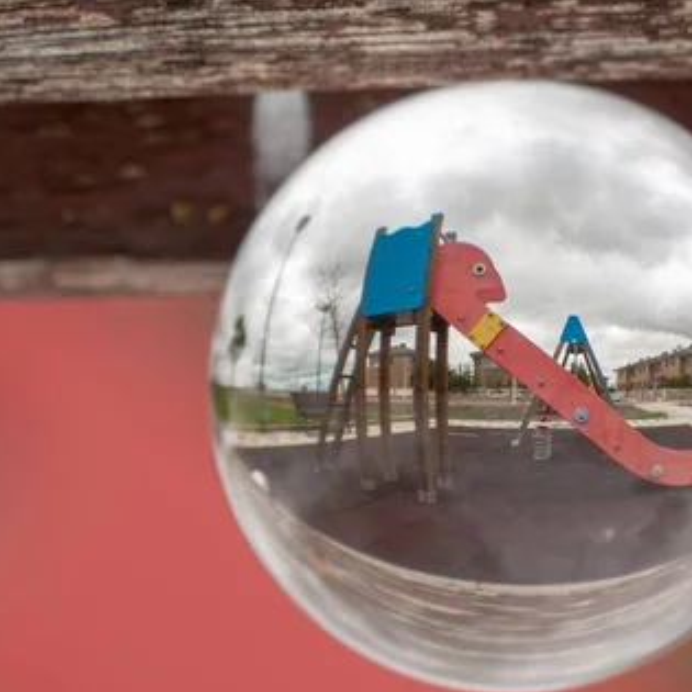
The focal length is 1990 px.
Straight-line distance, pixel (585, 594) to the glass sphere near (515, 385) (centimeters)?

Estimated: 3.3 cm.

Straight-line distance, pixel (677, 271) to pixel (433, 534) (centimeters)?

Estimated: 4.7 cm.

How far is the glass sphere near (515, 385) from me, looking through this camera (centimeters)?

Looks like 25.0 cm.

